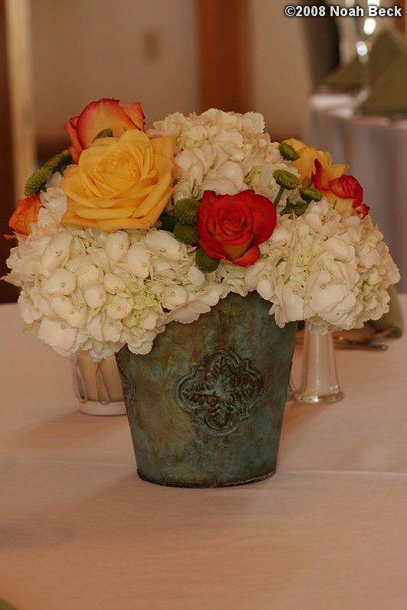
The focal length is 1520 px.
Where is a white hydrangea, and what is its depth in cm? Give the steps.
Pixel: (325, 269)
Opposite edges: (252, 266), (398, 274)
Size in pixels = √((398 − 252)² + (274 − 266)²) = 146 px
Physical size ≈ 10.7 cm
Depth = focal length × physical size / size in pixels = 1520 × 10.7 / 146 = 111.4 cm
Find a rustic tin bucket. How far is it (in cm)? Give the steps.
Pixel: (210, 397)
Opposite edges: (161, 484), (263, 300)
Size in pixels = √((263 − 161)² + (484 − 300)²) = 210 px
Physical size ≈ 16.0 cm
Depth = focal length × physical size / size in pixels = 1520 × 16.0 / 210 = 115.8 cm
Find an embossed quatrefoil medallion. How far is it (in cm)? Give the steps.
Pixel: (219, 391)
Opposite edges: (194, 422), (247, 359)
Size in pixels = √((247 − 194)² + (422 − 359)²) = 82 px
Physical size ≈ 6.2 cm
Depth = focal length × physical size / size in pixels = 1520 × 6.2 / 82 = 114.9 cm
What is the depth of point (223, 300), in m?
1.126
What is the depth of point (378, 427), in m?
1.315
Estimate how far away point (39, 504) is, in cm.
115.8
